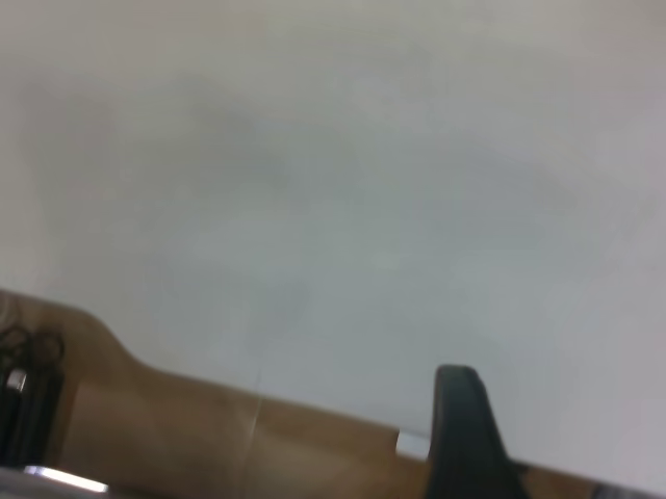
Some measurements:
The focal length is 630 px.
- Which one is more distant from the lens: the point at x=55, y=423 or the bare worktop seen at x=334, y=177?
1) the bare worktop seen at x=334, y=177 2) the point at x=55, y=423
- 2) the point at x=55, y=423
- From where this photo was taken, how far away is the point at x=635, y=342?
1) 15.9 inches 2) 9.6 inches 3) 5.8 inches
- 1) 15.9 inches
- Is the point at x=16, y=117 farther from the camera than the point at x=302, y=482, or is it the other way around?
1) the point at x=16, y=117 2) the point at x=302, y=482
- 2) the point at x=302, y=482
